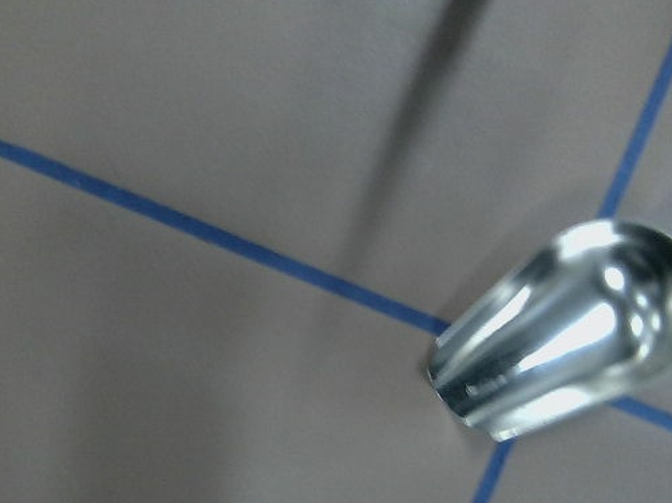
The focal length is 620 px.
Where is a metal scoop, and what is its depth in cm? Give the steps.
Pixel: (581, 324)
Edge pixels: (555, 237), (660, 372)
Size in the image = sqrt((660 - 555)^2 + (372 - 237)^2) = 171 px
Actual size ≈ 9.5 cm
Depth = focal length * actual size / size in the image = 620 * 9.5 / 171 = 34.4 cm
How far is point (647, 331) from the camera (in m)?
0.34
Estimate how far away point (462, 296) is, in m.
0.36
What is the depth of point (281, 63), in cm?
35.0
